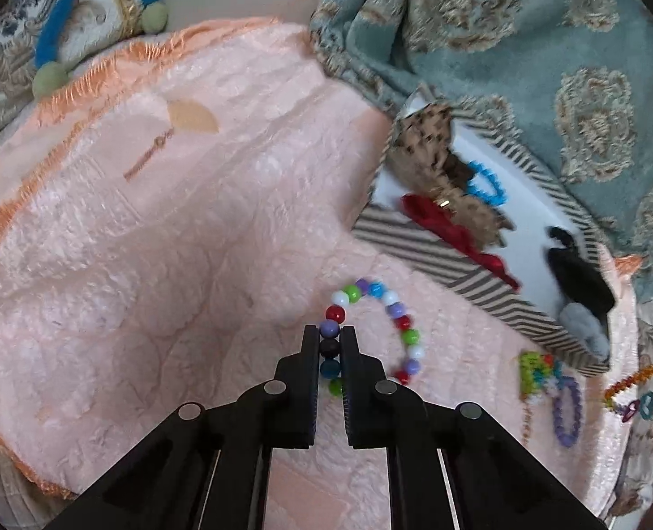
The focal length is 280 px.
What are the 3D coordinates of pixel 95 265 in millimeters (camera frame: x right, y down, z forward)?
(-116, 0, 103)

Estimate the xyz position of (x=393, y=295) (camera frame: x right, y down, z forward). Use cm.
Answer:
(3.9, 1.8, 15.9)

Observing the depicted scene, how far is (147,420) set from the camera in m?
0.091

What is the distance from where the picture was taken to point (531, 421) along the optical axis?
0.485ft

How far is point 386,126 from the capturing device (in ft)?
0.853

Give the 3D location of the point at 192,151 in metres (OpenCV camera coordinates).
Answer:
(-0.101, -0.086, 0.179)

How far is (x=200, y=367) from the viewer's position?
0.110m

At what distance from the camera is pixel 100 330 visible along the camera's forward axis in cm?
8.8

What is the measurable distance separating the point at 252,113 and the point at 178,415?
9.22 inches

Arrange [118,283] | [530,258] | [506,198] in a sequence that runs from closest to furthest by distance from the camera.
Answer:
[118,283] → [530,258] → [506,198]

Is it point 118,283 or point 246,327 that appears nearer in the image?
point 118,283

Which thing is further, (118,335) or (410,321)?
(410,321)

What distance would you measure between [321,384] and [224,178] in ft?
0.400

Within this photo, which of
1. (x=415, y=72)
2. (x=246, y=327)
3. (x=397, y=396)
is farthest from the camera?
(x=415, y=72)

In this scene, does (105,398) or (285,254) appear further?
(285,254)

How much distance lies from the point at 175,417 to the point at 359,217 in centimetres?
13.7

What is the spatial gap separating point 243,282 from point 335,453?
9.7cm

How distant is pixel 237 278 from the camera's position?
0.130 metres

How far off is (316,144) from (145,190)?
4.93 inches

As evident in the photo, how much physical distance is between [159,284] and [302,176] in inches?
4.32

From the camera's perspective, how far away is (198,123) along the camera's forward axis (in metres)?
0.194

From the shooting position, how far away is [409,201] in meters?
0.182

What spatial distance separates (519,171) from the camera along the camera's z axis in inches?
11.04
